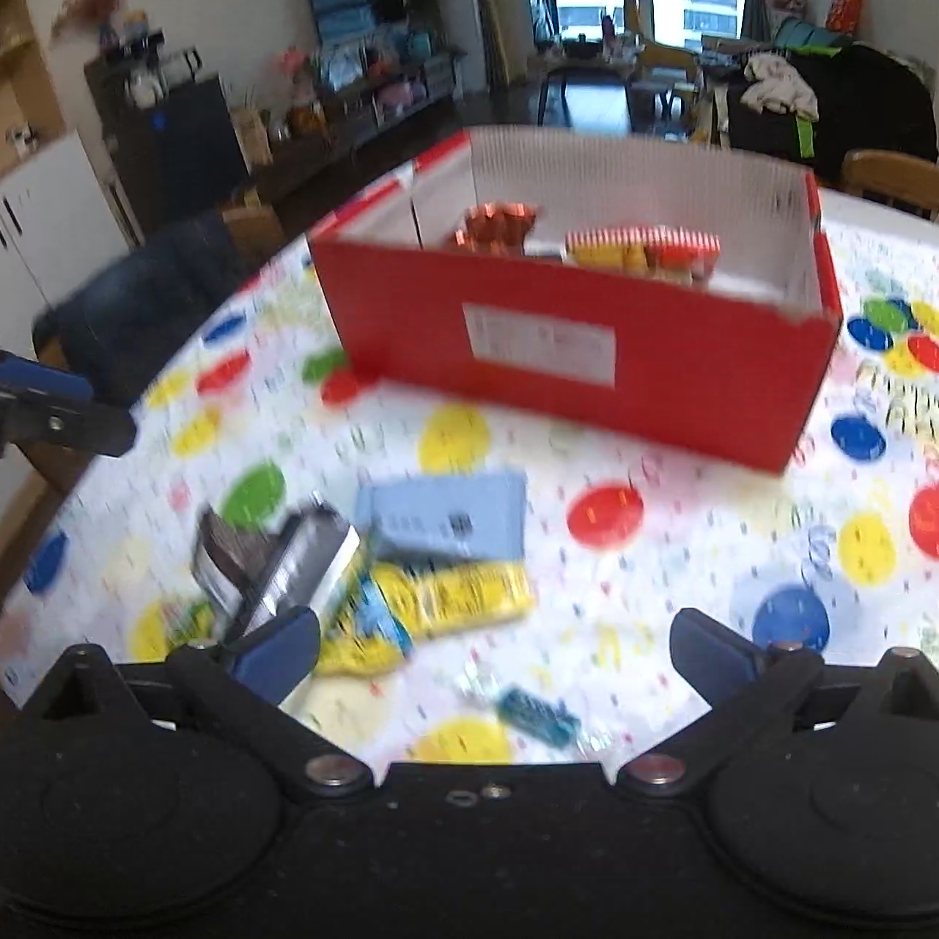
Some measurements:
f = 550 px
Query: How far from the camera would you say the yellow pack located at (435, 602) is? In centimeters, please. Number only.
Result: 24.2
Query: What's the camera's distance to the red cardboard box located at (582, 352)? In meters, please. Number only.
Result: 0.263
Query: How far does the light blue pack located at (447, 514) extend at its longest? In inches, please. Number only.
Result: 3.3
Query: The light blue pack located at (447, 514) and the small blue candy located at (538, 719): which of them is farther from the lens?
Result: light blue pack
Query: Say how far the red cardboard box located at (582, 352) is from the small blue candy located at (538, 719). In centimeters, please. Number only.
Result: 17.3
